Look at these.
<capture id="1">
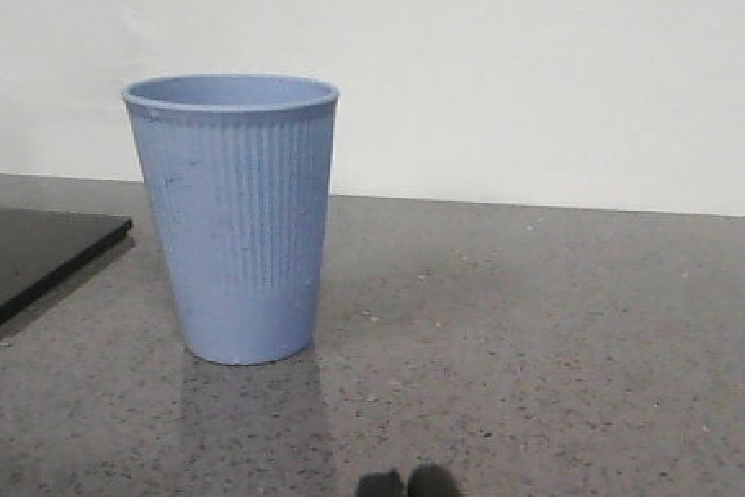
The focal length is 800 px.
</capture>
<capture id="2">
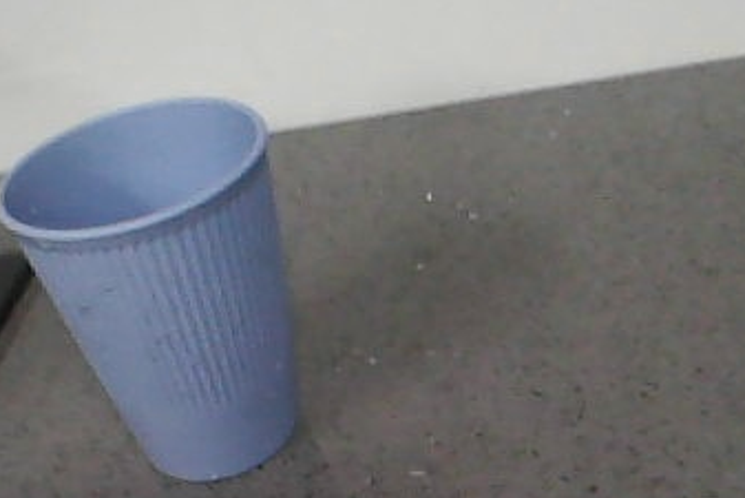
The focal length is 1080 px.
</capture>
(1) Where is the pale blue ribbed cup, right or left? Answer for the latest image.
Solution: left
